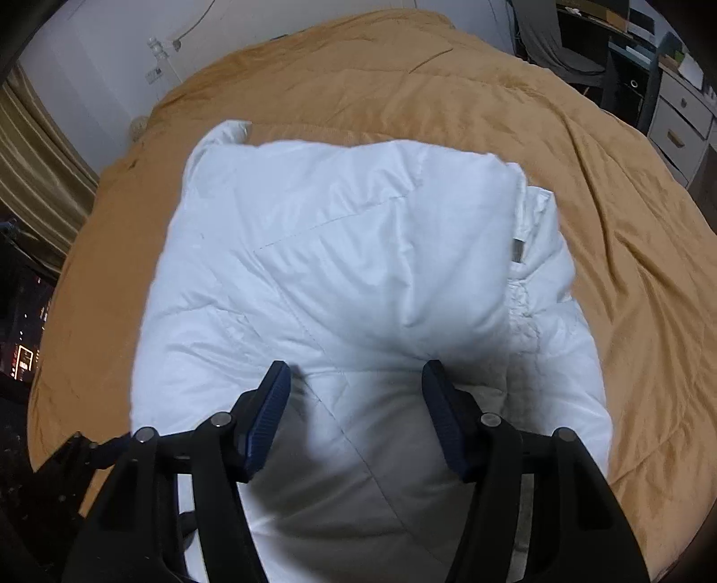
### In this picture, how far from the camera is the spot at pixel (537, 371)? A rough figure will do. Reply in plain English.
The distance between the lens and the spot at pixel (537, 371) is 104mm.

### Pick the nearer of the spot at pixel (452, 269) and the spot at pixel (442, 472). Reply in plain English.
Weighing the spot at pixel (452, 269) against the spot at pixel (442, 472) for camera distance, the nearer is the spot at pixel (442, 472).

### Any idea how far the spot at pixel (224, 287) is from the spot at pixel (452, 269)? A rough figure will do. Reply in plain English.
A straight line from the spot at pixel (224, 287) to the spot at pixel (452, 269) would be 115mm long.

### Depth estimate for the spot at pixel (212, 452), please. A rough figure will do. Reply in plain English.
From where the picture was taken, the spot at pixel (212, 452) is about 59mm away.

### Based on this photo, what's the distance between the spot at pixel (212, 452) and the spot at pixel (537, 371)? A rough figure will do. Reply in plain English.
Taking depth into account, the spot at pixel (212, 452) and the spot at pixel (537, 371) are 131mm apart.

